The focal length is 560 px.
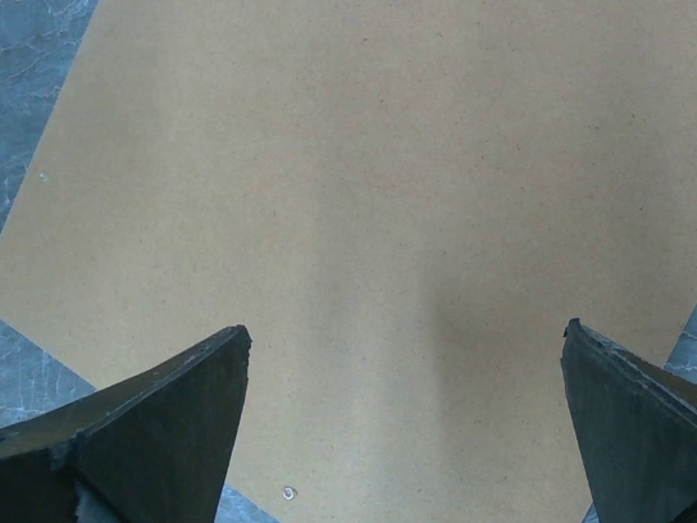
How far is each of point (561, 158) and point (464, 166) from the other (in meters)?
0.037

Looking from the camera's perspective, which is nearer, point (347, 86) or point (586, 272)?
point (586, 272)

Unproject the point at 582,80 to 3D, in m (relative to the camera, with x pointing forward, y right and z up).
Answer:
(0.199, 0.087, 0.068)

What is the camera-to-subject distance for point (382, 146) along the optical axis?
228mm

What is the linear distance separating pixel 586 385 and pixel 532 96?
0.125 meters

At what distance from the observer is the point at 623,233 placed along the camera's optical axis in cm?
18.8

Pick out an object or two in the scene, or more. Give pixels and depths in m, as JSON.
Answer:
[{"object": "brown backing panel", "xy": [433, 158], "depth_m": 0.219}]

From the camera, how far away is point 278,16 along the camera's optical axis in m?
0.254

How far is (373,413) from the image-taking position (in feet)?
0.721

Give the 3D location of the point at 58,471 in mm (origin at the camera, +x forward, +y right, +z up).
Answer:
(72, -36, -26)

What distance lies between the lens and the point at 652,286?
18.2 centimetres

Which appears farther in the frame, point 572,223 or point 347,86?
point 347,86

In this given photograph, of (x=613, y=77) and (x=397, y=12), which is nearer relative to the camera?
(x=613, y=77)

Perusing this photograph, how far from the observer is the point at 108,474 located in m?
0.083

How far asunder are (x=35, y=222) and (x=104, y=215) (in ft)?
0.145

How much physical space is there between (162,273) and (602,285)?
19.2cm

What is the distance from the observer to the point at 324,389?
22.9 cm

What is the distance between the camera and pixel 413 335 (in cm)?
21.6
